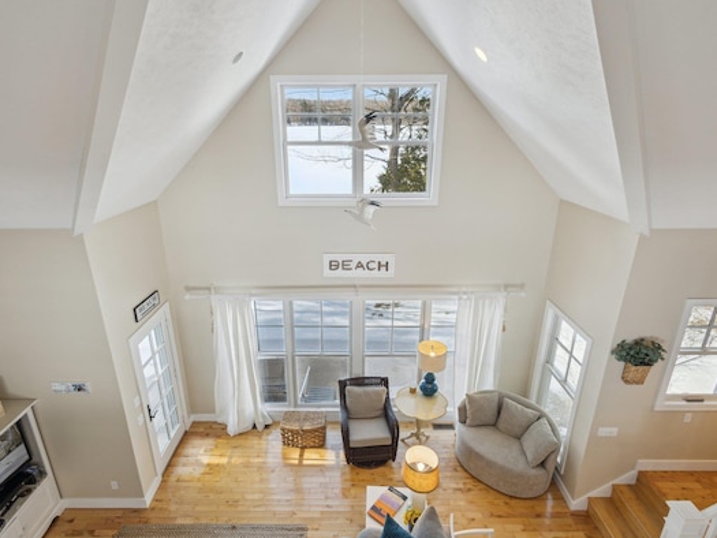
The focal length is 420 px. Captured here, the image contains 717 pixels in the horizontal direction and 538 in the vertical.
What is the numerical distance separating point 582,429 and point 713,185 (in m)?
2.76

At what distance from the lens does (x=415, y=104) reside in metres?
5.05

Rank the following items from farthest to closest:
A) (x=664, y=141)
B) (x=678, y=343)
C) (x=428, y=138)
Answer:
(x=428, y=138) → (x=678, y=343) → (x=664, y=141)

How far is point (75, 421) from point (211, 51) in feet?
12.9

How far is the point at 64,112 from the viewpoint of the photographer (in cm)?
260

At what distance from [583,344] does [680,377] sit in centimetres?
93

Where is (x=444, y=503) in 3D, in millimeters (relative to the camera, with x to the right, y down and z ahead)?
(1003, 2739, 4838)

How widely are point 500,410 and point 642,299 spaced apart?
7.49 feet

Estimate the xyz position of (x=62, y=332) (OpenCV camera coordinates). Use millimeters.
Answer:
(-2879, 617, 3986)

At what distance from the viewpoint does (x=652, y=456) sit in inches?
180

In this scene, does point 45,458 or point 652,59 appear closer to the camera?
point 652,59

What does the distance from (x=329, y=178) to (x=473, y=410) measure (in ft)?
11.5

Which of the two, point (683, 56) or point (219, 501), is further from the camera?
point (219, 501)

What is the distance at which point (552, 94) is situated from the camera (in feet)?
10.2

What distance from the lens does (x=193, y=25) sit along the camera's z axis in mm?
2545

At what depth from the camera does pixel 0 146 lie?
9.17 ft

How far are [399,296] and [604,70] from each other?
141 inches

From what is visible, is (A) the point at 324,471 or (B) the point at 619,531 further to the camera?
(A) the point at 324,471

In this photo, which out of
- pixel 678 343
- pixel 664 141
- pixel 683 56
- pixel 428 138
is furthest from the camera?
pixel 428 138

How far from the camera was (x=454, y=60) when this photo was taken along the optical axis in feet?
14.5

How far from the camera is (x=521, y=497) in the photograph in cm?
486

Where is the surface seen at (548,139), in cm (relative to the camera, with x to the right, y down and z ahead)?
(178, -121, 395)

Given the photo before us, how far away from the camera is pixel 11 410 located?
13.1 ft
